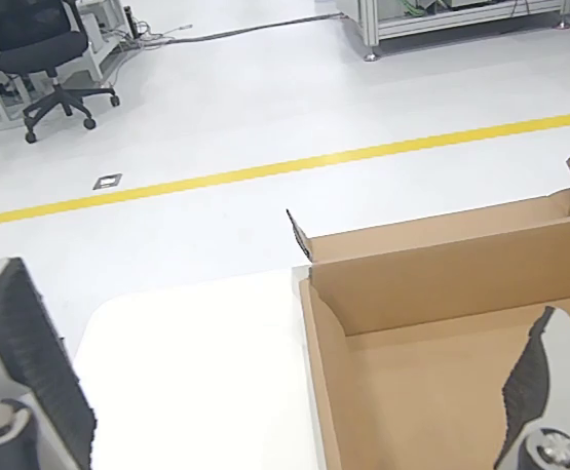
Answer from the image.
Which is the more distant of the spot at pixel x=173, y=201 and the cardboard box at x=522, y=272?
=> The spot at pixel x=173, y=201.
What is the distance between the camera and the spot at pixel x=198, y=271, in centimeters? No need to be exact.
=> 168 cm.
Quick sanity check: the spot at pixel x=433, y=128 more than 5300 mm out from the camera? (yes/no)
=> No.
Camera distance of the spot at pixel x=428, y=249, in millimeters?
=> 384 mm.
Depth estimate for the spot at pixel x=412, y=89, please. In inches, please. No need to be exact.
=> 100 in.
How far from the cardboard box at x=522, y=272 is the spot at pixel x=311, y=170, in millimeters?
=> 1723 mm.
